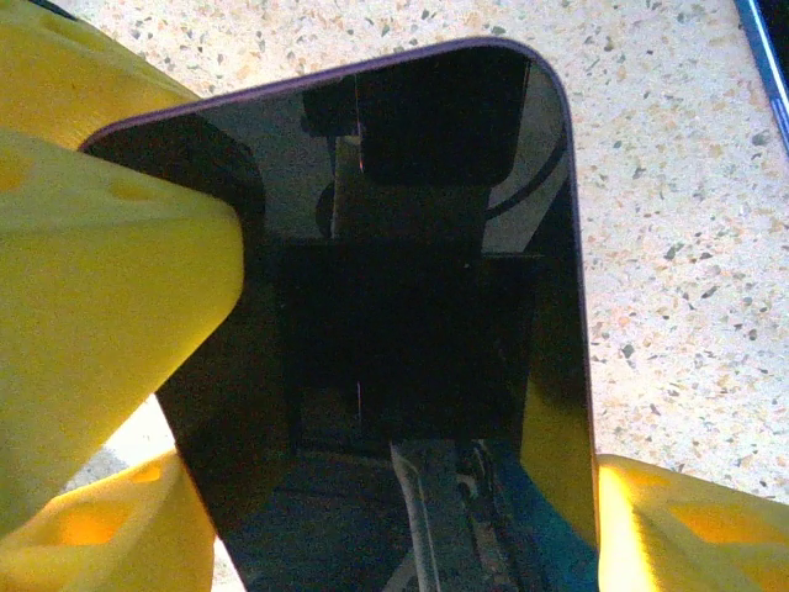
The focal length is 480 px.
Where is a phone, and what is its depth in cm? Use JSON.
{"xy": [398, 185], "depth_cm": 6.7}
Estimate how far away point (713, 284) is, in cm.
13.9
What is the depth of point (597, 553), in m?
0.08
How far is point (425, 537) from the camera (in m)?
0.09
